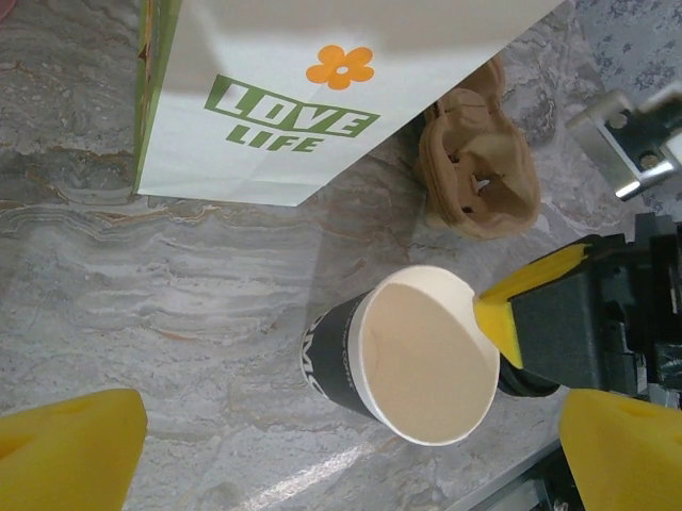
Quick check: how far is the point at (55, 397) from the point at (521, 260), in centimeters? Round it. 39 centimeters
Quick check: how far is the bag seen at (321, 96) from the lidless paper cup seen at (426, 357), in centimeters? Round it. 18 centimeters
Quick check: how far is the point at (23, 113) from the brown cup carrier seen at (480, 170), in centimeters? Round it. 34 centimeters
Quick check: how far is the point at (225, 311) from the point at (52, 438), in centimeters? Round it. 21 centimeters
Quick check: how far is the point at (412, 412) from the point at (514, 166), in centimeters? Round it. 23 centimeters
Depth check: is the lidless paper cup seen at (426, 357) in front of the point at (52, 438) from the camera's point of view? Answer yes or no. no
